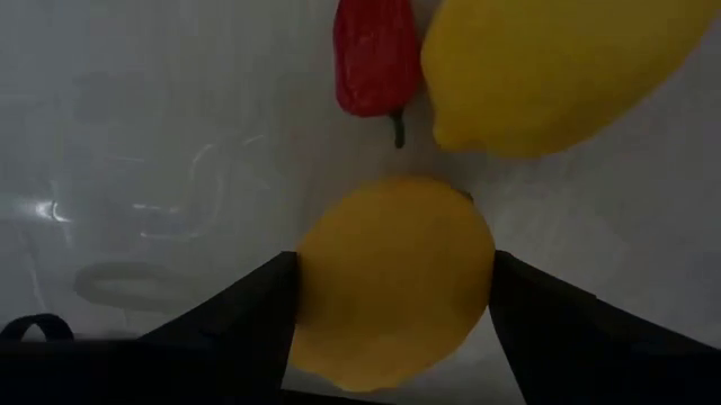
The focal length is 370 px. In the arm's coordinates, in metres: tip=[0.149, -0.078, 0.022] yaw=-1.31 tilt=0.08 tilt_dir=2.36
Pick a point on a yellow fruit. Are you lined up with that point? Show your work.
Yellow fruit: pixel (397, 251)
Where the gripper would land: (396, 269)
Error right in the image ≈ 0.000 m
Error up in the image ≈ 0.011 m
Image right, in the arm's axes = (cos(yaw), sin(yaw)) = (cos(-1.31), sin(-1.31)) = (0.258, -0.966)
Image up, in the arm's axes = (-sin(yaw), cos(yaw)) = (0.966, 0.258)
Move = error right × image right + error up × image up = 0.000 × (0.258, -0.966) + 0.011 × (0.966, 0.258) = (0.011, 0.003) m
New position = tip + move = (0.149, -0.078) + (0.011, 0.003) = (0.160, -0.075) m
Length of the move = √(0.011² + 0.003²) = 0.011 m
Lined up (within 0.02 m)? 0.011 < 0.02, so yes
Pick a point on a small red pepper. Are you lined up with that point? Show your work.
Small red pepper: pixel (376, 45)
Where the gripper would land: (396, 269)
Error right in the image ≈ -0.007 m
Error up in the image ≈ 0.062 m
Image right, in the arm's axes = (cos(yaw), sin(yaw)) = (cos(-1.31), sin(-1.31)) = (0.258, -0.966)
Image up, in the arm's axes = (-sin(yaw), cos(yaw)) = (0.966, 0.258)
Move = error right × image right + error up × image up = -0.007 × (0.258, -0.966) + 0.062 × (0.966, 0.258) = (0.058, 0.023) m
New position = tip + move = (0.149, -0.078) + (0.058, 0.023) = (0.207, -0.055) m
Length of the move = √(0.058² + 0.023²) = 0.062 m
Lined up (within 0.02 m)? 0.062 ≥ 0.02, so no
